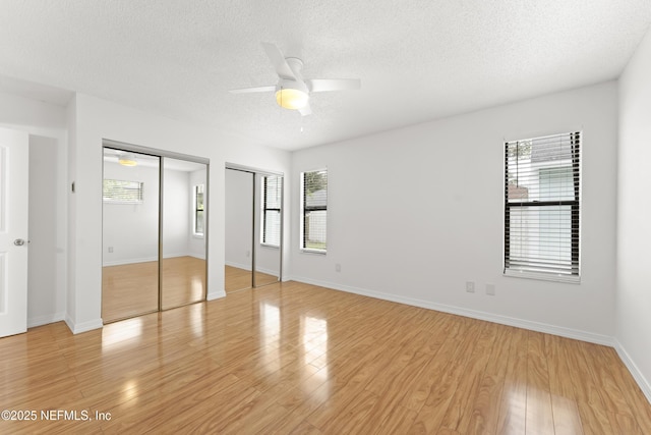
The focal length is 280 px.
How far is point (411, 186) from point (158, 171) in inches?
139

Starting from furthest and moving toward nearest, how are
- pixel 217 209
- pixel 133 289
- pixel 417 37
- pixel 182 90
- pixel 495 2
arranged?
pixel 217 209 → pixel 133 289 → pixel 182 90 → pixel 417 37 → pixel 495 2

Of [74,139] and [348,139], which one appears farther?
[348,139]

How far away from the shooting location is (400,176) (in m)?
4.19

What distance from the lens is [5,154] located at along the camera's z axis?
2865 mm

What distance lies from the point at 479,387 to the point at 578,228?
2.08 meters

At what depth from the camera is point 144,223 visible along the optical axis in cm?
367

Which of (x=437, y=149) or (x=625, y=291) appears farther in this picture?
(x=437, y=149)

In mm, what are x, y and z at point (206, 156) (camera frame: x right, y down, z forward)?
(-1783, -918, 4172)

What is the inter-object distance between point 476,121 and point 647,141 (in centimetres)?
167

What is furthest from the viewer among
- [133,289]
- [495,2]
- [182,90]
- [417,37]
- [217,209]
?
[217,209]

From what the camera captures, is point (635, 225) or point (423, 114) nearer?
point (635, 225)

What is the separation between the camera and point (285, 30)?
2.01 metres

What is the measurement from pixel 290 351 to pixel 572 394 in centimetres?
218

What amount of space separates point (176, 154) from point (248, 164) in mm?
1188

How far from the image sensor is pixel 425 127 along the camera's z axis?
3930 millimetres

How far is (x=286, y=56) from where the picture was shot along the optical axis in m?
2.30

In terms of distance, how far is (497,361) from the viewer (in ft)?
8.07

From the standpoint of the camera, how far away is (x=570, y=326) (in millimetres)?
2918

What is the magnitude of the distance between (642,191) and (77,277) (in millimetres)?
5285

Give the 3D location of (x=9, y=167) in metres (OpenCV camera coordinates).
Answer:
(-3.28, -0.52, 2.88)

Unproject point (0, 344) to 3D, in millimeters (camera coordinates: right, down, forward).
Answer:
(-3129, 1224, 2670)

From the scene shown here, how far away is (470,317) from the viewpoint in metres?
3.52
